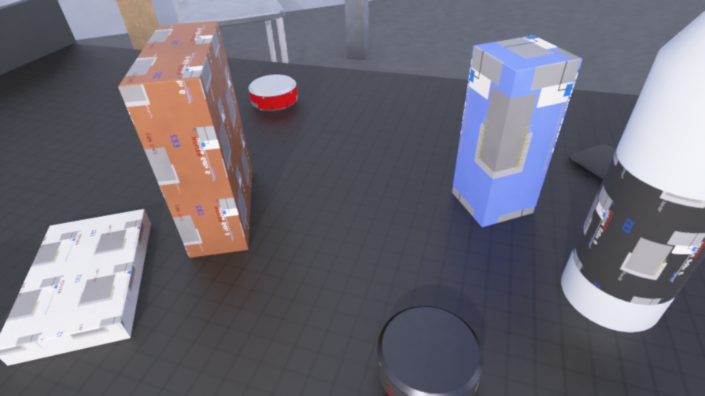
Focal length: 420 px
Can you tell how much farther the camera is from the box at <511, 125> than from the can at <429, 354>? Around 8 cm.
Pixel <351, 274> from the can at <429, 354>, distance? Around 13 cm.
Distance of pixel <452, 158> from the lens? Around 60 cm.
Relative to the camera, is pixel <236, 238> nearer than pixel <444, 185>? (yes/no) Yes.
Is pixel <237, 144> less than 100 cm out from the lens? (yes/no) Yes.
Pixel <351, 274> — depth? Around 44 cm.
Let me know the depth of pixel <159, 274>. Around 45 cm.
